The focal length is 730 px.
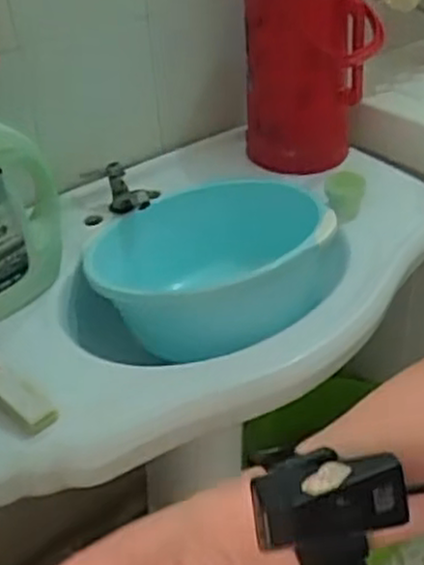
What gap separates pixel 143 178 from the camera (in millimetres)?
1209

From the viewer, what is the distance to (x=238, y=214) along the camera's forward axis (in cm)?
105.1

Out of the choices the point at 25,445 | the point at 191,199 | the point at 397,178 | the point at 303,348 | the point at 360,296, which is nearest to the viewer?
the point at 25,445

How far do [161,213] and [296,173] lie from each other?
0.288 meters

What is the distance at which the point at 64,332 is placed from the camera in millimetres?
912

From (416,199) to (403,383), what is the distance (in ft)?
2.633

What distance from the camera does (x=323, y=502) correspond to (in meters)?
0.320

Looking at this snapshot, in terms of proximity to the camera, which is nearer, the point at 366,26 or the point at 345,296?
the point at 345,296

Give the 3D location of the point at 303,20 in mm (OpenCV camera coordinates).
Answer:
(137, -388, 1063)

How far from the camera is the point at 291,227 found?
1067 mm

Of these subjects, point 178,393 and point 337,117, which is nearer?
point 178,393

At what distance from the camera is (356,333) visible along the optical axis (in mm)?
872

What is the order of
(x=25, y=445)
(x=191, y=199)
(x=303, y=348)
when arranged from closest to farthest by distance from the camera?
(x=25, y=445) < (x=303, y=348) < (x=191, y=199)

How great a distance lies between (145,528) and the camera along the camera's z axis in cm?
36.7

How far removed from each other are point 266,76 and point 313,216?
227 mm

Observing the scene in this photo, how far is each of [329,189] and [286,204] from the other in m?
0.068

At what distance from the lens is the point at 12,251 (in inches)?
34.67

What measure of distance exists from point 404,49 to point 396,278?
80.9 cm

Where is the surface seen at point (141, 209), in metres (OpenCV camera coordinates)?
(-0.096, -0.103, 1.035)

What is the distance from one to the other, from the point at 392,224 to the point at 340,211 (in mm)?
80

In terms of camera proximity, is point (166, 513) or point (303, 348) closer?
point (166, 513)

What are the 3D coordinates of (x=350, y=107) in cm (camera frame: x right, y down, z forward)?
(22.5, -28.5, 116.3)

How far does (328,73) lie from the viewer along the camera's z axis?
1.102 metres
